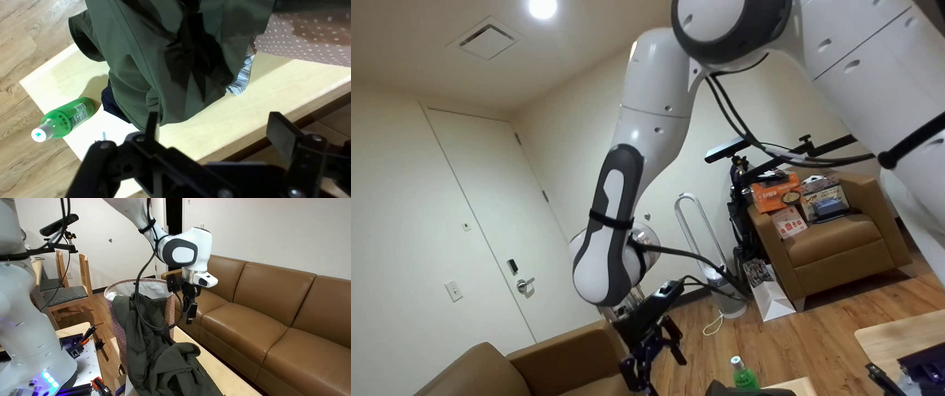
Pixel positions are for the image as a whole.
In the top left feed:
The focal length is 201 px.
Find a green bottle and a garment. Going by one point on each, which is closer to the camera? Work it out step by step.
Green bottle: at (69, 118), depth ≈ 46.8 cm
Garment: at (169, 68), depth ≈ 29.5 cm
Depths: 29.5 < 46.8
Closer: garment
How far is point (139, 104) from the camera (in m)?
0.475
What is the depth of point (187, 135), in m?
0.621
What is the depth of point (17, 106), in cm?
111.2
